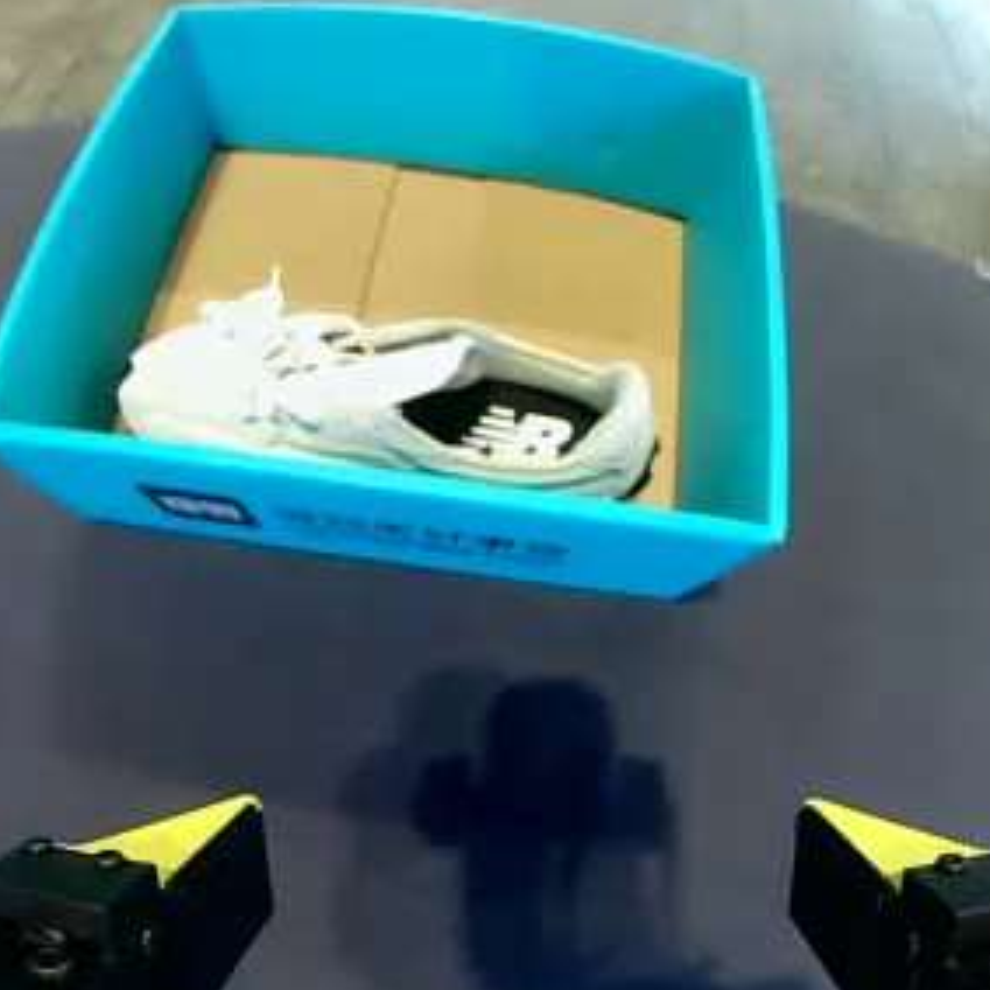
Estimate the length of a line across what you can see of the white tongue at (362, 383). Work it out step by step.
True span ≈ 8.4 cm
Endpoints: (293, 399), (471, 360)
Span in pixels = sqrt((471 - 293)^2 + (399 - 360)^2) = 182 px
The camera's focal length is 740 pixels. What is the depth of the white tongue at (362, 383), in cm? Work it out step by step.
Depth = focal length * true span / span in pixels = 740 * 8.4 / 182 = 34.2 cm
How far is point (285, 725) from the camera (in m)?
0.384
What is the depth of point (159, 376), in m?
0.350
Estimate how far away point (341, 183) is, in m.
0.462
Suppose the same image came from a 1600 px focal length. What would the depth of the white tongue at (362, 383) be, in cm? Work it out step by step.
Depth = focal length * true span / span in pixels = 1600 * 8.4 / 182 = 73.8 cm
